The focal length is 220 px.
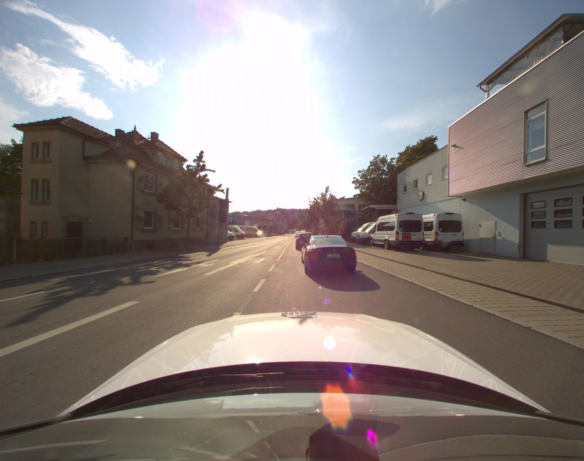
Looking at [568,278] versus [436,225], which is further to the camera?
[436,225]

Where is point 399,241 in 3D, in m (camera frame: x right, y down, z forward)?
(7.19, 0.84, 15.20)

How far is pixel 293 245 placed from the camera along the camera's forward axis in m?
22.4

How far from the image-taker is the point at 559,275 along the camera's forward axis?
692 centimetres

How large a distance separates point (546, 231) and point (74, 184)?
1106 inches

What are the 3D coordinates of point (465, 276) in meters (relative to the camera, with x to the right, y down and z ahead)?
(5.35, 1.47, 6.91)

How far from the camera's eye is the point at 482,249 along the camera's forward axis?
14.3 m

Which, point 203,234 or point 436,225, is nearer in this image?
point 436,225

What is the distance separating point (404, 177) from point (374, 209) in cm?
649

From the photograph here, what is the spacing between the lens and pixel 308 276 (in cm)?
726

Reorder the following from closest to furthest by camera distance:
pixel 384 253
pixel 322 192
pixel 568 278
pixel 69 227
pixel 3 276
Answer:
pixel 568 278, pixel 3 276, pixel 384 253, pixel 69 227, pixel 322 192

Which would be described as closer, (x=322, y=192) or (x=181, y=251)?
(x=181, y=251)

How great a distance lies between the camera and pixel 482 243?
14315mm

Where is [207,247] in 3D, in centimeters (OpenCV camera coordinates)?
(-861, 175, 2127)

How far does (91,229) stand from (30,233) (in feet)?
10.4

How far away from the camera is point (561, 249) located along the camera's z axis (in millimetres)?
10181

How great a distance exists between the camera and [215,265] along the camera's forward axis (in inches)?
406

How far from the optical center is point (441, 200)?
18.7 meters

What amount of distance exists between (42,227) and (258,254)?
14275 millimetres

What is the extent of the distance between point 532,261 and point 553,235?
75.5 inches

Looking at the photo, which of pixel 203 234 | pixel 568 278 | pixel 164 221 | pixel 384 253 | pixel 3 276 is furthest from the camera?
pixel 203 234

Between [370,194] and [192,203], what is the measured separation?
21.6 metres

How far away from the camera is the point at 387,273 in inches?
297
